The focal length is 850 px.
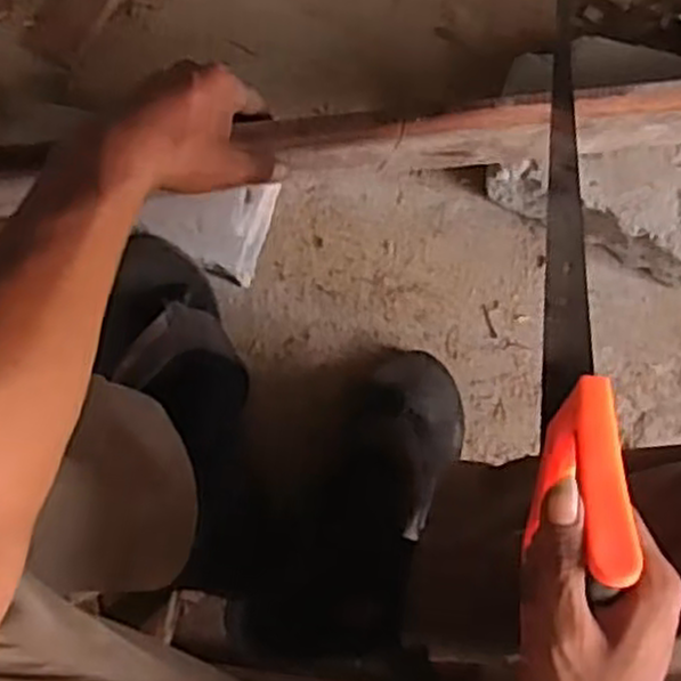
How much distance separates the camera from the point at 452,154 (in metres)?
0.636

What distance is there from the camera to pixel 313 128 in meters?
0.566

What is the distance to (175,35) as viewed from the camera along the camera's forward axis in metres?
0.769

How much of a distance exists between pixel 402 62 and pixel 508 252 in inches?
7.95

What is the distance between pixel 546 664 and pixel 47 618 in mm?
227

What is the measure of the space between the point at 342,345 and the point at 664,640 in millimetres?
428

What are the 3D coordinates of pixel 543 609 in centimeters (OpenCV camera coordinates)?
(8.7, 11.4, 36.2)

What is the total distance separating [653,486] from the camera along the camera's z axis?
524mm

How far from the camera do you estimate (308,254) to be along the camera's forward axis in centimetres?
75.8

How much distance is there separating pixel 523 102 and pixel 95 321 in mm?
319

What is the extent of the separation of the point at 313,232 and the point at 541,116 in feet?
0.835

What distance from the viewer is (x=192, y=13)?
769 millimetres

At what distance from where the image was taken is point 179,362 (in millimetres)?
683

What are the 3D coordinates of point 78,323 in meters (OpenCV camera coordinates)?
(-0.118, -0.009, 0.414)

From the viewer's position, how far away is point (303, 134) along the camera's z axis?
22.33 inches

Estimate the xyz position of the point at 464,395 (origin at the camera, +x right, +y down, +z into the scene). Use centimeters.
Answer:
(11.3, 4.8, 75.5)

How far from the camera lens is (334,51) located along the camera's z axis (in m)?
0.773

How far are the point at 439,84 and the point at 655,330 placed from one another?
306mm
